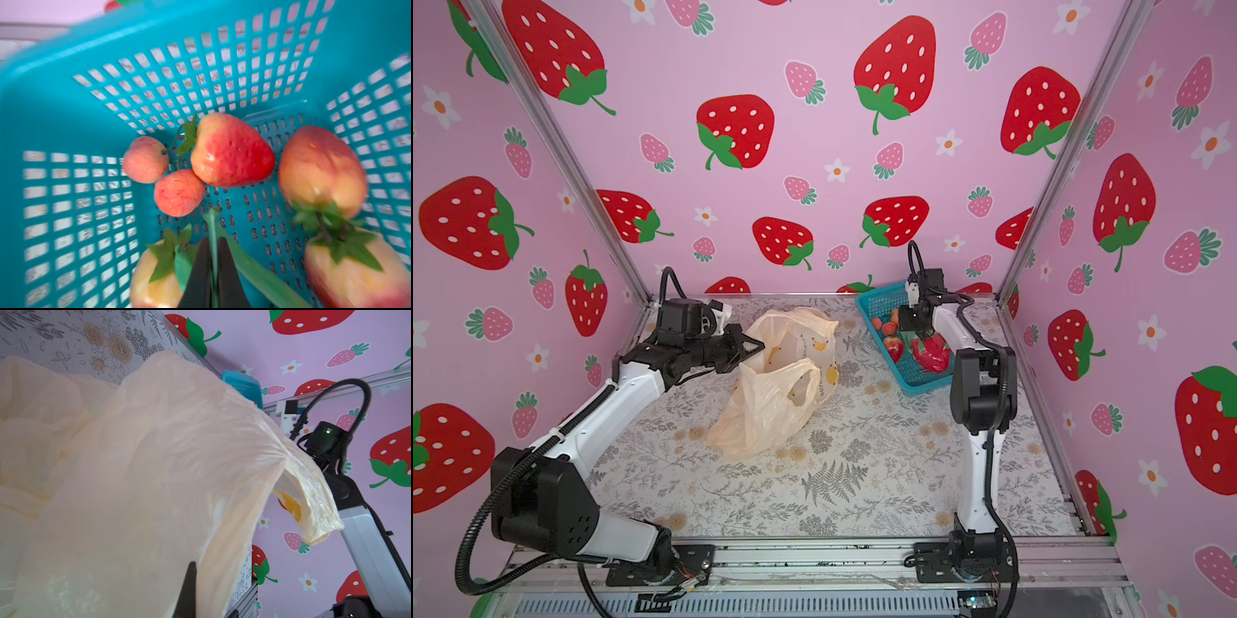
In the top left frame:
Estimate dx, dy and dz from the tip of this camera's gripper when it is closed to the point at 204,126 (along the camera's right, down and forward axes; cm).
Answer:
(-0.5, -6.9, 4.0)

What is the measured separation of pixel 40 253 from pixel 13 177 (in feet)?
0.142

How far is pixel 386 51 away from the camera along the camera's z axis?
0.326 feet

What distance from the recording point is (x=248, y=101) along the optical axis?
0.161 meters

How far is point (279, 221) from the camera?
0.522 feet

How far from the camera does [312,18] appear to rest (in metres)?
0.100

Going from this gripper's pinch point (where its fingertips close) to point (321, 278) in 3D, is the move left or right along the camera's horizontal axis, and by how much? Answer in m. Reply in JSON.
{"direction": "right", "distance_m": 0.073}

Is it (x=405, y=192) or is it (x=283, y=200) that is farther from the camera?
(x=283, y=200)

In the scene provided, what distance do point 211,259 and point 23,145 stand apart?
12.6cm

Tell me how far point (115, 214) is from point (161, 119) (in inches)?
3.45

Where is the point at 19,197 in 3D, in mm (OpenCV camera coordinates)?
(-104, 23, 104)

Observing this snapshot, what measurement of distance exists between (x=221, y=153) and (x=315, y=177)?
0.065m

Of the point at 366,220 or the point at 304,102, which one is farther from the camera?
the point at 304,102

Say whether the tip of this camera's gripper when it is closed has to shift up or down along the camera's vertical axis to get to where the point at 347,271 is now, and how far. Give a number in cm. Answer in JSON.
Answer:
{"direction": "down", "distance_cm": 1.7}

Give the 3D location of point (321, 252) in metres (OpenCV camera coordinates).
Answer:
(0.079, 0.063, 0.114)

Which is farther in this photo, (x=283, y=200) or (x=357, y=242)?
(x=283, y=200)

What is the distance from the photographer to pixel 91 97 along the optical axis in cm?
13.1

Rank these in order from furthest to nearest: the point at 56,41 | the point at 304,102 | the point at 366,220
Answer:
the point at 304,102, the point at 366,220, the point at 56,41

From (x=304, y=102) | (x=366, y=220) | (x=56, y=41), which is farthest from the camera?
(x=304, y=102)

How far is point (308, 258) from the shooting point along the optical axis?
0.123 metres

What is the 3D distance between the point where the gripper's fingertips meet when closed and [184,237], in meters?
0.056

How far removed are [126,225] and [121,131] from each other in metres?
0.081

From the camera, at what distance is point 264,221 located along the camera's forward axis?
161 mm

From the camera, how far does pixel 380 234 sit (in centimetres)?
12.7

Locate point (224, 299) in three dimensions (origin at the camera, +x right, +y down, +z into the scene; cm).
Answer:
(0.7, 4.5, 5.8)

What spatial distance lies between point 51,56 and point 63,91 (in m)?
0.024

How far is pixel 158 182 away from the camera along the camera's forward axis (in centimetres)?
15.0
